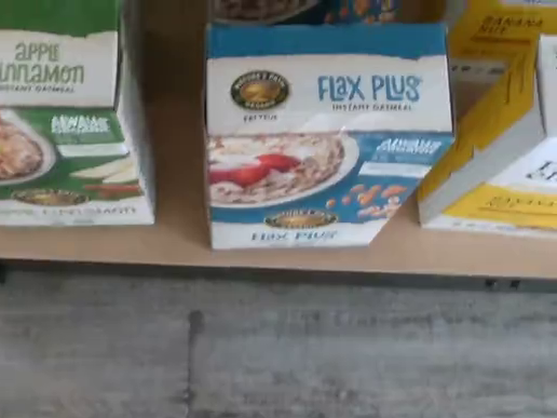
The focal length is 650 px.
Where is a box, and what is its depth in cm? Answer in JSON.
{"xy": [331, 119], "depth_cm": 32.4}
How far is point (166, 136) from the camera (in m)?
0.54
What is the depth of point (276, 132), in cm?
32.4
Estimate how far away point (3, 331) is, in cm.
59.3
